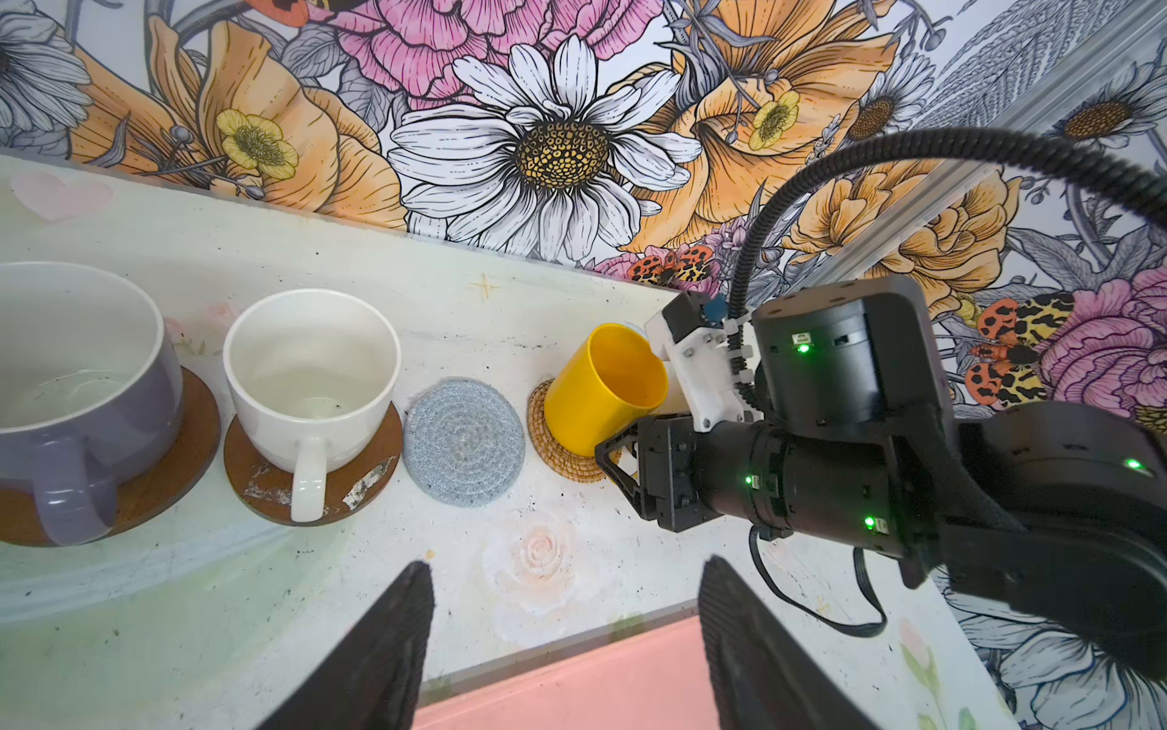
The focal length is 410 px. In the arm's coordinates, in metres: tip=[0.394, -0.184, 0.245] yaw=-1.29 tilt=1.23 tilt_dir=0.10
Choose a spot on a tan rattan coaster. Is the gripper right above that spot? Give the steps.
Tan rattan coaster: pixel (556, 449)
Spot straight below the gripper: (396, 684)
Gap right in the image: about 0.100 m
Gap up in the image: about 0.167 m
Image right, in the arm's axes = (cos(yaw), sin(yaw)) = (cos(-1.29), sin(-1.29)) = (0.277, -0.961)
Image up, in the arm's axes = (-sin(yaw), cos(yaw)) = (0.961, 0.277)
Move = gap right * image right + gap up * image up = 0.100 * (0.277, -0.961) + 0.167 * (0.961, 0.277) = (0.188, -0.050) m
Target = tip + move = (0.394, -0.184) + (0.188, -0.050) = (0.582, -0.234) m
Distance to move = sqrt(0.188^2 + (-0.050)^2) = 0.195 m
Lined up (within 0.02 m)? 0.195 >= 0.02, so no
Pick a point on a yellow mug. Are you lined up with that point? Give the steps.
Yellow mug: pixel (600, 385)
Spot straight below the gripper: (396, 684)
Gap right in the image: about 0.092 m
Gap up in the image: about 0.168 m
Image right, in the arm's axes = (cos(yaw), sin(yaw)) = (cos(-1.29), sin(-1.29)) = (0.277, -0.961)
Image up, in the arm's axes = (-sin(yaw), cos(yaw)) = (0.961, 0.277)
Move = gap right * image right + gap up * image up = 0.092 * (0.277, -0.961) + 0.168 * (0.961, 0.277) = (0.187, -0.042) m
Target = tip + move = (0.394, -0.184) + (0.187, -0.042) = (0.581, -0.226) m
Distance to move = sqrt(0.187^2 + (-0.042)^2) = 0.192 m
Lined up (within 0.02 m)? 0.192 >= 0.02, so no
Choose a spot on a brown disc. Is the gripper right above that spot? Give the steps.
Brown disc: pixel (158, 479)
Spot straight below the gripper: (396, 684)
Gap right in the image: about -0.160 m
Gap up in the image: about 0.086 m
Image right, in the arm's axes = (cos(yaw), sin(yaw)) = (cos(-1.29), sin(-1.29)) = (0.277, -0.961)
Image up, in the arm's axes = (-sin(yaw), cos(yaw)) = (0.961, 0.277)
Move = gap right * image right + gap up * image up = -0.160 * (0.277, -0.961) + 0.086 * (0.961, 0.277) = (0.038, 0.178) m
Target = tip + move = (0.394, -0.184) + (0.038, 0.178) = (0.432, -0.006) m
Distance to move = sqrt(0.038^2 + 0.178^2) = 0.182 m
Lined up (within 0.02 m)? 0.182 >= 0.02, so no
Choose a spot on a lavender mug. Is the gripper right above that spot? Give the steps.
Lavender mug: pixel (82, 379)
Spot straight below the gripper: (396, 684)
Gap right in the image: about -0.218 m
Gap up in the image: about 0.129 m
Image right, in the arm's axes = (cos(yaw), sin(yaw)) = (cos(-1.29), sin(-1.29)) = (0.277, -0.961)
Image up, in the arm's axes = (-sin(yaw), cos(yaw)) = (0.961, 0.277)
Move = gap right * image right + gap up * image up = -0.218 * (0.277, -0.961) + 0.129 * (0.961, 0.277) = (0.064, 0.245) m
Target = tip + move = (0.394, -0.184) + (0.064, 0.245) = (0.458, 0.061) m
Distance to move = sqrt(0.064^2 + 0.245^2) = 0.253 m
Lined up (within 0.02 m)? 0.253 >= 0.02, so no
